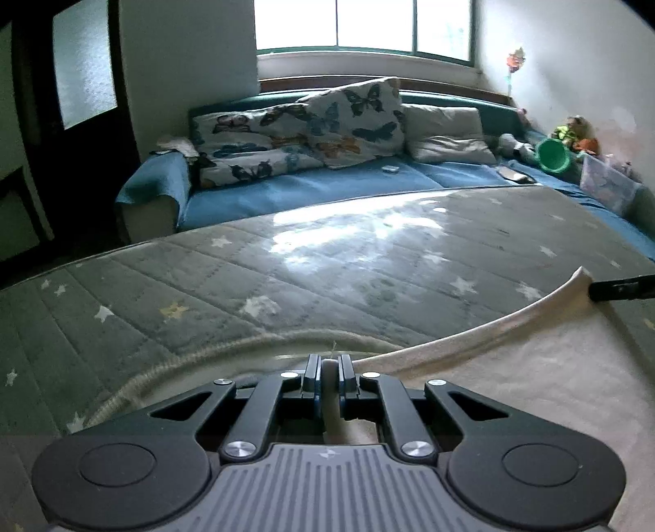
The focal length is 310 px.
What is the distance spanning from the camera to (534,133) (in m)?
1.675

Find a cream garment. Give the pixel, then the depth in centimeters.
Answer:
[512, 368], 17.7 centimeters

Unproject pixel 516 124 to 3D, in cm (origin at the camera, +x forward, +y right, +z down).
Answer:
(172.4, 142.1, -123.6)

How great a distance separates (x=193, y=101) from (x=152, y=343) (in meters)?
1.692

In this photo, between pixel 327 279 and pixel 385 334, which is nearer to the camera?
pixel 385 334

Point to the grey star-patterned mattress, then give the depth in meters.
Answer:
(328,270), 0.279 meters

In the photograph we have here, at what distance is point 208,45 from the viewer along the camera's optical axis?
1167mm

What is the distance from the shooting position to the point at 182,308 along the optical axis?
245 millimetres

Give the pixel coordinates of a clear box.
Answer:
(606, 184)

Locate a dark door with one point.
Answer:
(78, 123)

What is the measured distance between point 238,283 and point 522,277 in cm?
27.9

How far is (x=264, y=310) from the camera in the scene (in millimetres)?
243

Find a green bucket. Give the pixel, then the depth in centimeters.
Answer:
(554, 155), 143.9 centimeters

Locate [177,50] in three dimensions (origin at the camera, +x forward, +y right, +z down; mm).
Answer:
(1125, -825, -1301)

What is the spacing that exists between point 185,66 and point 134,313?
168.9 cm

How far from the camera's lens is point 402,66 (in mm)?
1959

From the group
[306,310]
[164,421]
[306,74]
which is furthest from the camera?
[306,74]

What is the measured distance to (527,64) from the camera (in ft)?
4.958

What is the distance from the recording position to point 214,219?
1032mm

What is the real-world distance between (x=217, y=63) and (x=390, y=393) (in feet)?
6.029

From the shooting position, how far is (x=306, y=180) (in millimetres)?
1281

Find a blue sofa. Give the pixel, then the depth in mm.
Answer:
[311,192], 1176 mm

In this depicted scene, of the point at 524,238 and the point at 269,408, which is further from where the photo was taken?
the point at 524,238
